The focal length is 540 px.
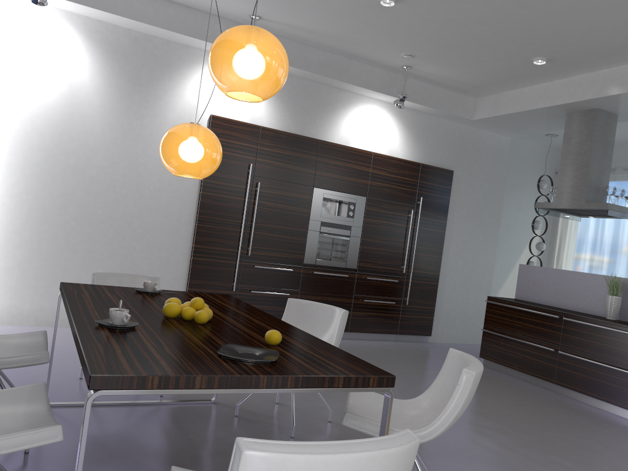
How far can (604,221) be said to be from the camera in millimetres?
9170

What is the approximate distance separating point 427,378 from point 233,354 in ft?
12.9

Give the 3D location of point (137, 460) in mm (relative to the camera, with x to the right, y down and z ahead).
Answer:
(-921, 1174, 2841)

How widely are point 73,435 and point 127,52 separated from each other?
4.13 meters

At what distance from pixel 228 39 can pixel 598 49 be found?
456 cm

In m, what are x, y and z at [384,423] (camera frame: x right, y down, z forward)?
(0.28, 0.74, 2.14)

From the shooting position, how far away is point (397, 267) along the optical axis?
24.4 ft

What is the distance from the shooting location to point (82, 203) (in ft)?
18.5

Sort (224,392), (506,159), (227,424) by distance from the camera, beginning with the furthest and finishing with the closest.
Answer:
(506,159)
(227,424)
(224,392)

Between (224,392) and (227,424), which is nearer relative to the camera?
(224,392)

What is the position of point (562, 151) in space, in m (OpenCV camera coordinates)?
(3.03, -1.02, 6.62)

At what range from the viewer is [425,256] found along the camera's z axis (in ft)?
25.1

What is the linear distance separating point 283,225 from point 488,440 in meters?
3.54

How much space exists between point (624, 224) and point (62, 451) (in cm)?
886

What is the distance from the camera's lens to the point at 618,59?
556cm

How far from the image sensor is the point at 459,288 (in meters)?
8.07

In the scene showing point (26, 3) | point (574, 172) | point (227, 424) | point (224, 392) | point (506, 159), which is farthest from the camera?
point (506, 159)

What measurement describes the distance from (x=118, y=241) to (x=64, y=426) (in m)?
2.95

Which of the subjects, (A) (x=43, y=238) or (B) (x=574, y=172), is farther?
(B) (x=574, y=172)

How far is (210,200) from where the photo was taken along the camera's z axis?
6.20 metres

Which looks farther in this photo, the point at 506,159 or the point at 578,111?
the point at 506,159

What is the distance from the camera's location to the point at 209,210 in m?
6.20

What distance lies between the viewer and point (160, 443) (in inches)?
122
